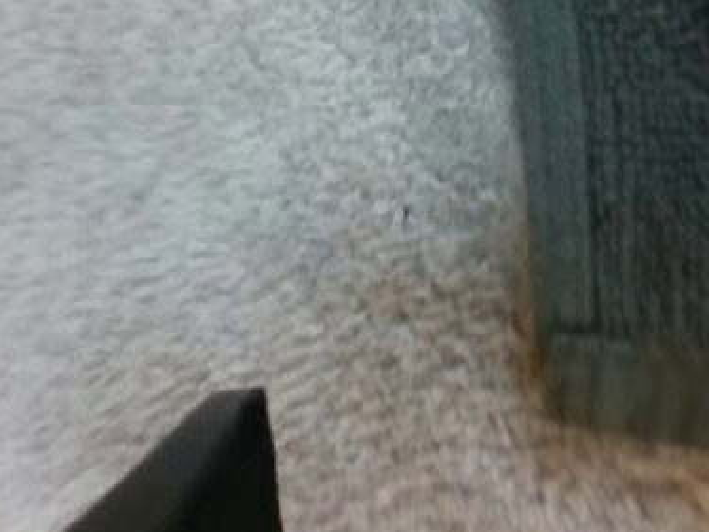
Estimate depth: point (x=103, y=464).
Approximately 17 centimeters
Is point (x=548, y=228) more distant from the camera than 30 centimeters? Reply YES or NO.
NO
depth of point (x=592, y=498)
Approximately 15 centimeters
Estimate depth: point (x=354, y=101).
Approximately 15 centimeters
How far from point (x=704, y=468) is point (x=671, y=57)?
Approximately 5 centimeters
What is the distance between the camera and point (x=622, y=48)?
Approximately 14 centimeters
Tell me the distance between point (x=354, y=101) and point (x=548, y=228).
Approximately 3 centimeters
For this image, determine the depth of point (x=704, y=468).
Approximately 15 centimeters
